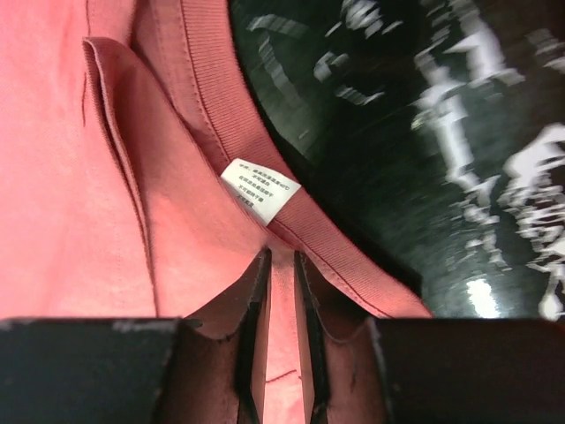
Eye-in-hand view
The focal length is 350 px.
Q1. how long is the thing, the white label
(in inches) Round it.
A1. Maybe 1 inch.

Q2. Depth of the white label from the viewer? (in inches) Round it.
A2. I'd say 5 inches.

